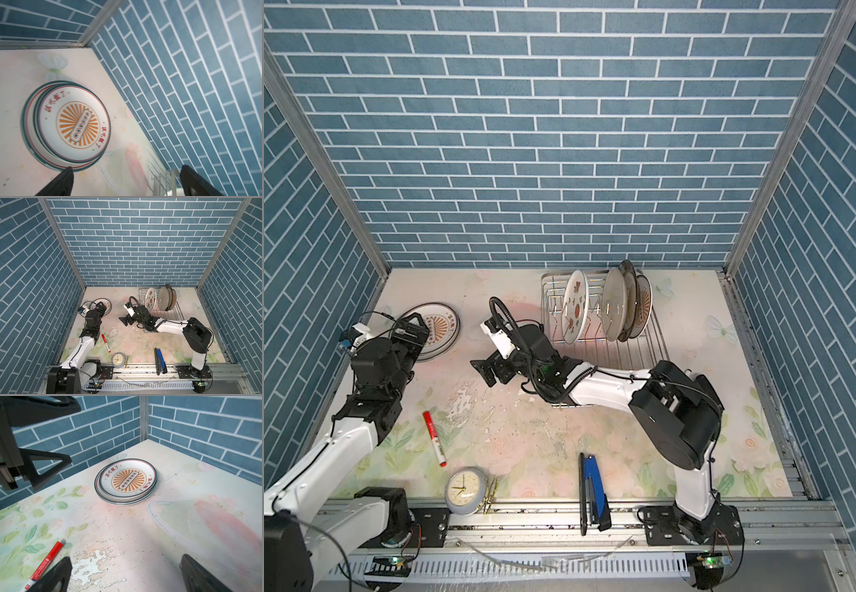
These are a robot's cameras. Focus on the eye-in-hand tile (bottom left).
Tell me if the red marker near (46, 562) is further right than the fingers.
no
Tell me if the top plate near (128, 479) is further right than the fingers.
yes
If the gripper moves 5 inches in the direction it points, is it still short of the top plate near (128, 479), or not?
yes
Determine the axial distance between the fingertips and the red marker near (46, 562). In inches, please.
about 3.8 inches
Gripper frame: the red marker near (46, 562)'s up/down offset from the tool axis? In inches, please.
down 5.5 inches
